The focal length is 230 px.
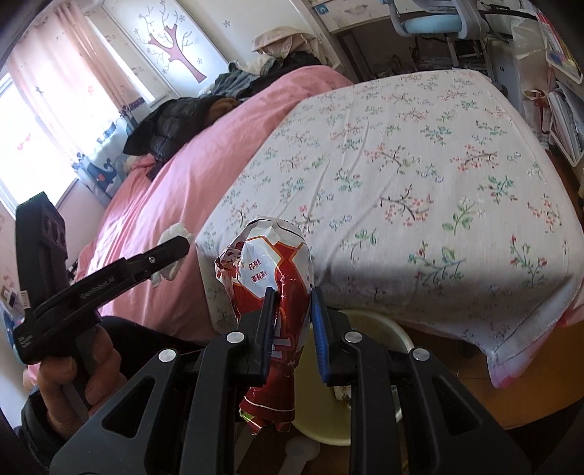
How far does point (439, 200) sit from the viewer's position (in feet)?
0.55

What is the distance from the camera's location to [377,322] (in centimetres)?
31.0

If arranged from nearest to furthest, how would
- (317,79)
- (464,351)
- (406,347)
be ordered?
(406,347), (464,351), (317,79)

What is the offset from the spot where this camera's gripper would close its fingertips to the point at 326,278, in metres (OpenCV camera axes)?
(0.034, 0.003, 0.084)

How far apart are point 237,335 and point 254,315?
0.70 inches

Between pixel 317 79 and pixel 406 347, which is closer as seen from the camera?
pixel 406 347

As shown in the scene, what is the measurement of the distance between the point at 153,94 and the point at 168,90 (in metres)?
0.14

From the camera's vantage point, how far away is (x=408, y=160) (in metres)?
0.22

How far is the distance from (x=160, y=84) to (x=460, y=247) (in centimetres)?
213.1

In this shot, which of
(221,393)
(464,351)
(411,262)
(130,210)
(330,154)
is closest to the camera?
(221,393)

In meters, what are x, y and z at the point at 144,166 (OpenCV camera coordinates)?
(-0.893, -0.436, 1.117)

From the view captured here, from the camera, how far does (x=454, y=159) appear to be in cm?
18.5

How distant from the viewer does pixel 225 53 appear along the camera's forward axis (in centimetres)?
106.9

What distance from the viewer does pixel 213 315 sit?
0.37 metres

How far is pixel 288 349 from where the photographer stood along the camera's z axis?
10.2 centimetres

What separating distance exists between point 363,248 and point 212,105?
1.07 metres

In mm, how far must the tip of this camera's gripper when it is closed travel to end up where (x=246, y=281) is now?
30

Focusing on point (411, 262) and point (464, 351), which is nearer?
point (411, 262)

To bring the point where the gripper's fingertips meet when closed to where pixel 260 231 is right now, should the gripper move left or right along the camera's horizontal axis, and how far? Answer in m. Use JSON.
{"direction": "left", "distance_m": 0.019}

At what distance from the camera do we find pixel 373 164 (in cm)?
24.7

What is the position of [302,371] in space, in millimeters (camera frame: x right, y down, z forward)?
(21, 244, 358)

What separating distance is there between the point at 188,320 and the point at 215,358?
331 millimetres

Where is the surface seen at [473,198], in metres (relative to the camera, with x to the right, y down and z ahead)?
(0.162, -0.035, 0.148)

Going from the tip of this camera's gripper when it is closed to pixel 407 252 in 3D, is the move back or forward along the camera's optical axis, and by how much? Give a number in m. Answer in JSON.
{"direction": "forward", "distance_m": 0.029}

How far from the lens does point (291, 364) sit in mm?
101

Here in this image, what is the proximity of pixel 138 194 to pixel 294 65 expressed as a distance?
98.3 centimetres

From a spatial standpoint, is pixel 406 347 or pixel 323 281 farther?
pixel 406 347
